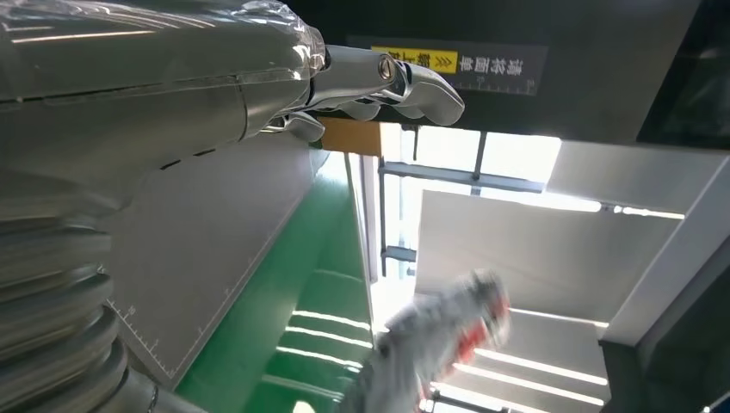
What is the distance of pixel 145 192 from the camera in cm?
27.8

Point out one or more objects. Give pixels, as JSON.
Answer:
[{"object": "package", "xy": [430, 343]}]
